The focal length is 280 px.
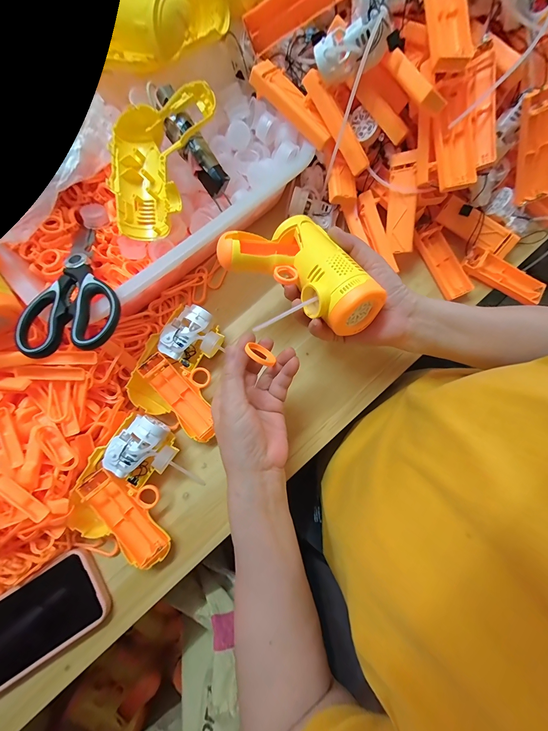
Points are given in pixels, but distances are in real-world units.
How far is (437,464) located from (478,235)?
321 millimetres

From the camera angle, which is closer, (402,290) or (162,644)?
(402,290)

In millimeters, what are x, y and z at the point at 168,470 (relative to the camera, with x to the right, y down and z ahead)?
(-125, 124, 332)

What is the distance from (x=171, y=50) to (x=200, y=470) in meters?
0.45

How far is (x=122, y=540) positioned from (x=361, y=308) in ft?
1.14

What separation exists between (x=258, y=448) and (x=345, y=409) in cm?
16.0

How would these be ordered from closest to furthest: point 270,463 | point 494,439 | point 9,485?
point 494,439
point 270,463
point 9,485

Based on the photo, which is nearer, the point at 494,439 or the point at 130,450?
the point at 494,439

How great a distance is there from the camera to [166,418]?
0.35 metres

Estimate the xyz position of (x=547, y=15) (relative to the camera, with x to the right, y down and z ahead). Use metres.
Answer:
(0.260, -0.333, 0.267)

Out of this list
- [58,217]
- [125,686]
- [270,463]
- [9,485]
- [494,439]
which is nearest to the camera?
[494,439]

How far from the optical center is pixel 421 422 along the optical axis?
0.833 feet

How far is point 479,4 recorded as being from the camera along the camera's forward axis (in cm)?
27.8

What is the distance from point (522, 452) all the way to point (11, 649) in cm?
61.4

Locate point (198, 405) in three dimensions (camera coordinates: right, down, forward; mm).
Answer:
(-92, 49, 340)

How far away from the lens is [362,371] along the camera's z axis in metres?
0.36

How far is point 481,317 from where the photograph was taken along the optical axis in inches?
11.30

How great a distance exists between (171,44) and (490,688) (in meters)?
0.53

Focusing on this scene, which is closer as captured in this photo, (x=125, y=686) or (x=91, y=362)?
(x=91, y=362)

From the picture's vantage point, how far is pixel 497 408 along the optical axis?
20.9 cm

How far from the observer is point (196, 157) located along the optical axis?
306 millimetres

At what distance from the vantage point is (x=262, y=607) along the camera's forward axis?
233 millimetres

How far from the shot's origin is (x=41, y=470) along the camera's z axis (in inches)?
11.59
